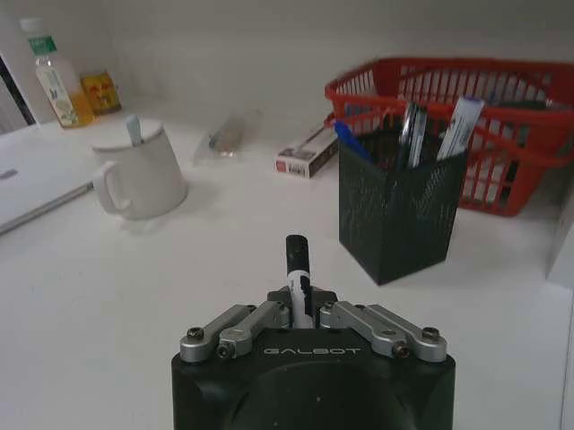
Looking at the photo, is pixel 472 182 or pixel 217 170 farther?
pixel 217 170

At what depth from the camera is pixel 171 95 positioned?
2.734 feet

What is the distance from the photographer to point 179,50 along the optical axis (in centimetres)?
73.9

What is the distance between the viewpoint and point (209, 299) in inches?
12.15

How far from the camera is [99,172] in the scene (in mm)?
366

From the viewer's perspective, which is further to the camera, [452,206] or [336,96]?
[336,96]

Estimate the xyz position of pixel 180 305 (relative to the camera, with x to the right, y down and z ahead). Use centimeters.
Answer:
(-9.0, 7.7, 30.7)

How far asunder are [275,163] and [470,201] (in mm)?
243

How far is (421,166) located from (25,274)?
39.5 cm

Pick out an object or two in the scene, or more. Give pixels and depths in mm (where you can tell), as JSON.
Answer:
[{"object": "red basket", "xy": [484, 116]}, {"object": "small box", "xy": [308, 152], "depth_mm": 476}, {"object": "black cap", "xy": [298, 261]}, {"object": "white mug", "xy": [140, 170], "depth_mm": 393}, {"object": "clear green-capped bottle", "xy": [54, 75]}, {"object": "black mesh pen holder", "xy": [398, 210]}]

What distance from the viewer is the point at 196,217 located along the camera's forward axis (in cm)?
41.7

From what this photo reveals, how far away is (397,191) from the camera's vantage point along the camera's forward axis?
24.9 cm

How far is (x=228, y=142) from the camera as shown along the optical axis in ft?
1.83

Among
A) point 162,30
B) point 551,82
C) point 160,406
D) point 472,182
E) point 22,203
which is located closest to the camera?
point 160,406

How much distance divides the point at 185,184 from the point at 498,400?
39.1cm

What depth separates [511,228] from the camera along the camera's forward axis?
342mm

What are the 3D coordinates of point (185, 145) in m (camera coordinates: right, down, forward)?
(-0.170, -0.125, 0.608)

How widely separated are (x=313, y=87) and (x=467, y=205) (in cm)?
33.7
